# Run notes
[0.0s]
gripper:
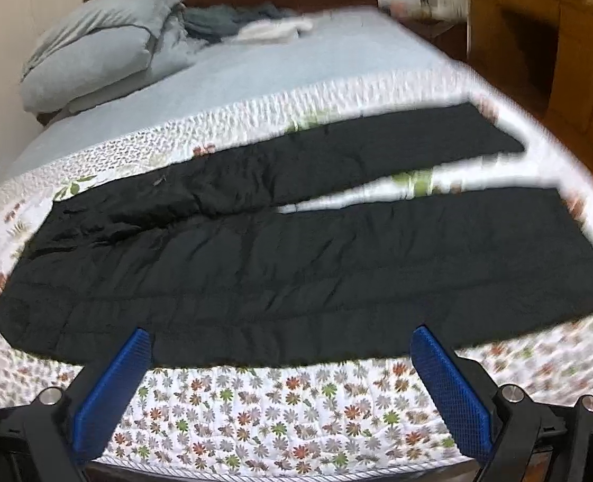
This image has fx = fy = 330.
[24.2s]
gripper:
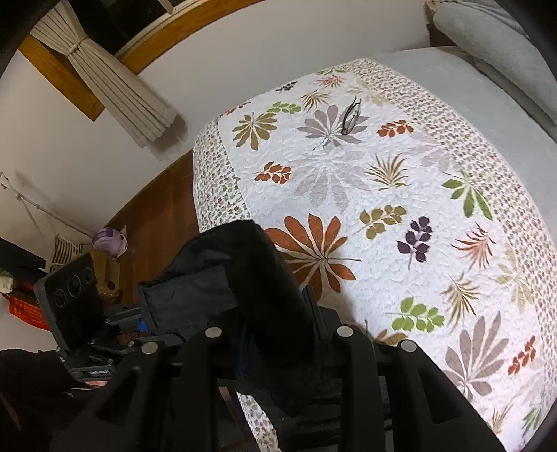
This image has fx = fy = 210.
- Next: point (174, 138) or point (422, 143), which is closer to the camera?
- Point (422, 143).
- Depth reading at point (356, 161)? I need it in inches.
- ~16.1 inches.
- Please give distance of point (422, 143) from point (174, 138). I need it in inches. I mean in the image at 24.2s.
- ~51.2 inches.
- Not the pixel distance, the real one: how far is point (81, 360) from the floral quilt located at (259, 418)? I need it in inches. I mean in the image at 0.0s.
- ~9.4 inches.
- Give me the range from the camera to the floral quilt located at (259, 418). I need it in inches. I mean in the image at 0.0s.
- ~10.6 inches.
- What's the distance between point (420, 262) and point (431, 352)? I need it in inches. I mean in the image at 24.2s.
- ~6.3 inches.
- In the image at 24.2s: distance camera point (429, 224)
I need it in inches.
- ~12.6 inches.
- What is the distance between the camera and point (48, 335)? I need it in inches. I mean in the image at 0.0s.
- ~13.6 inches.
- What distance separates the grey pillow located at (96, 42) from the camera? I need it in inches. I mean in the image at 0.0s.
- ~36.7 inches.
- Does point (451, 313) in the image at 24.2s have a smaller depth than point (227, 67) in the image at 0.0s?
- Yes.
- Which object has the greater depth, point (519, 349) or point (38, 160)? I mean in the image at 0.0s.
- Point (38, 160).
